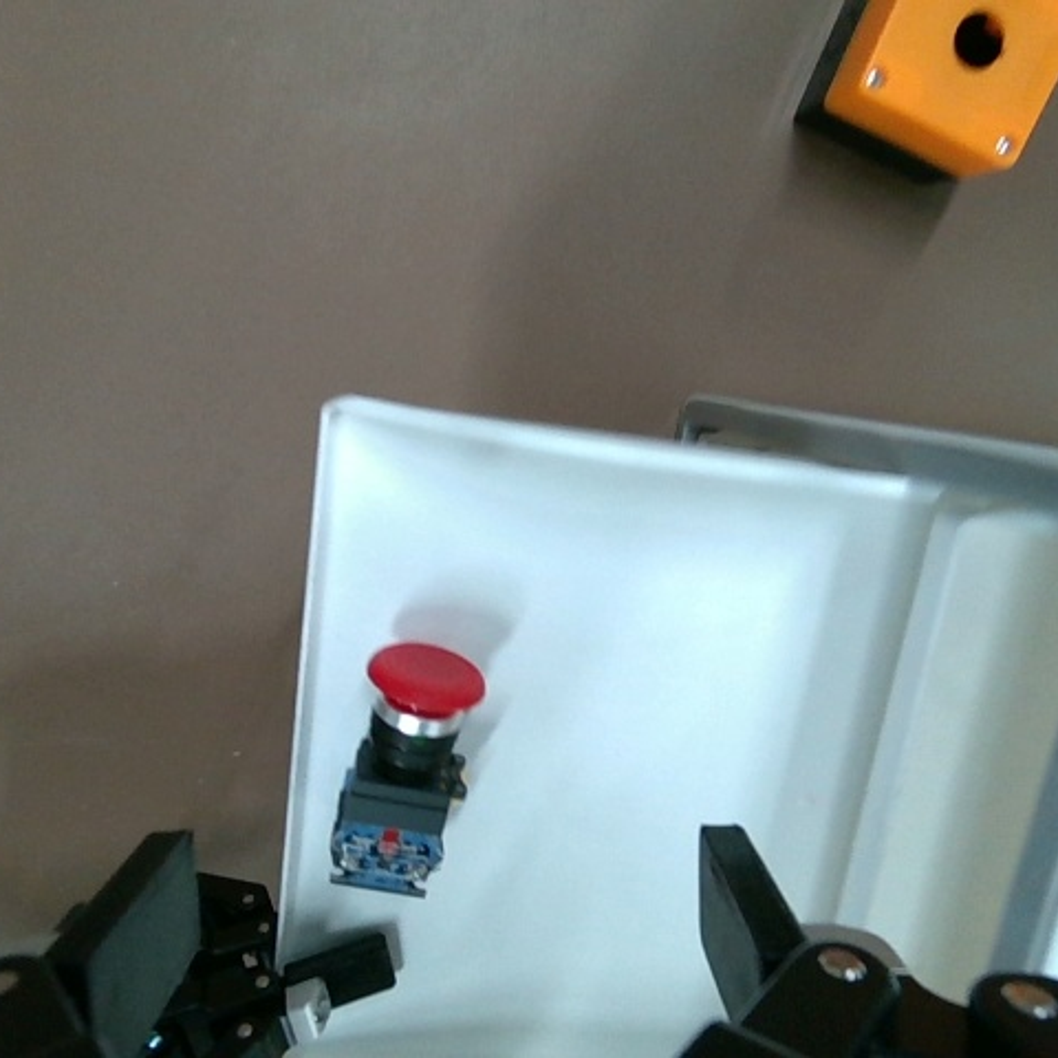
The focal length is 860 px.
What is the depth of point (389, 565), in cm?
27.1
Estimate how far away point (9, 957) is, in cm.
10.8
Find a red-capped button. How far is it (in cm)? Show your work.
Pixel: (426, 682)
Edges: (372, 662), (478, 698)
Span in pixels = √((478 − 372)² + (698 − 662)²) = 112 px
Actual span ≈ 3.5 cm
Distance from the camera = focal length × actual span ÷ span in pixels = 860 × 3.5 ÷ 112 = 26.9 cm
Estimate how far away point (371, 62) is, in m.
0.378
